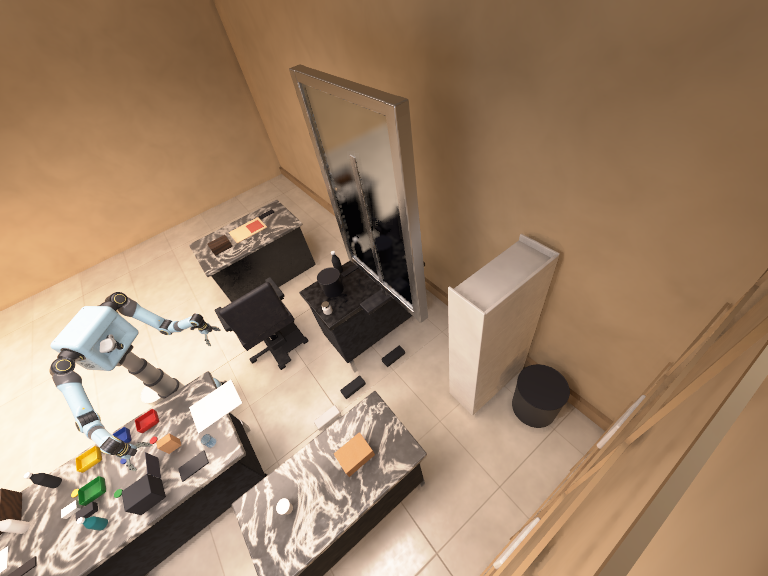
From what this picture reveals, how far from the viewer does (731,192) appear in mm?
1216

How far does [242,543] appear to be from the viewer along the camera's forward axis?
2.389 metres

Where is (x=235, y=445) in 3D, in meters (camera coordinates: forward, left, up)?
(2.049, 0.894, -0.948)

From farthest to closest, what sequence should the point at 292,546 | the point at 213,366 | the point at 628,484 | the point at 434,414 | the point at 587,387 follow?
the point at 213,366, the point at 434,414, the point at 587,387, the point at 292,546, the point at 628,484

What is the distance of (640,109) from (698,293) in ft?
2.741

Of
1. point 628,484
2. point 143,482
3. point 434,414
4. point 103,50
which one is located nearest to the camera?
point 628,484

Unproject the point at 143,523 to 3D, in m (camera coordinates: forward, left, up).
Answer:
(1.843, 1.303, -1.276)

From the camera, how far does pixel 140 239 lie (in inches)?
199.77

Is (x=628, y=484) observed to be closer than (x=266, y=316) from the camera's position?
Yes

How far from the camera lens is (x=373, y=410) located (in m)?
2.093

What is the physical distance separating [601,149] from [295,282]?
10.778 ft

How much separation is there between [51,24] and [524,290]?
525.6cm

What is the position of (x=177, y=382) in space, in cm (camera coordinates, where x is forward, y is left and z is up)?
(268.0, 162.6, -74.4)

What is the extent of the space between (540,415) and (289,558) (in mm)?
1784

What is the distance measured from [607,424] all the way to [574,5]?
2512 millimetres

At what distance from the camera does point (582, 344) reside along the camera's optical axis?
2.256 metres

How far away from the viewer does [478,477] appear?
95.92 inches

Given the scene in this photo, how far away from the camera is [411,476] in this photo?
210.0 cm

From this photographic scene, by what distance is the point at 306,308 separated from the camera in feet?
12.275

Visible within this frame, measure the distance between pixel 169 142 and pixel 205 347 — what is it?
3.006m

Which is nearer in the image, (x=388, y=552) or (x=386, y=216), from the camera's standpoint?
(x=386, y=216)

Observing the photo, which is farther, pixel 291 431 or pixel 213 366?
pixel 213 366

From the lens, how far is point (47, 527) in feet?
6.245
